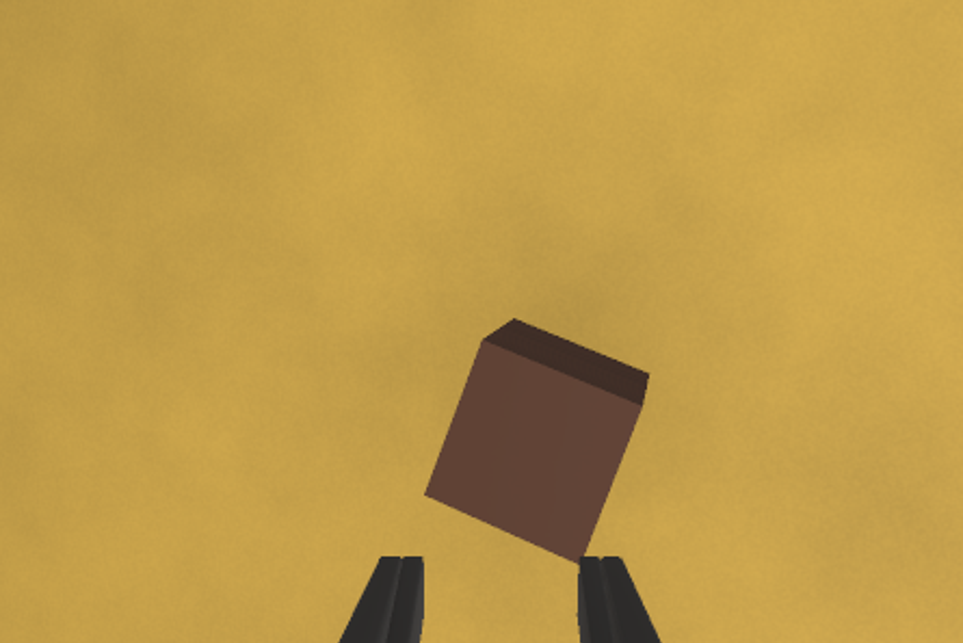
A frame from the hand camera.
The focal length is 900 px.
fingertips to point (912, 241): 4 inches.
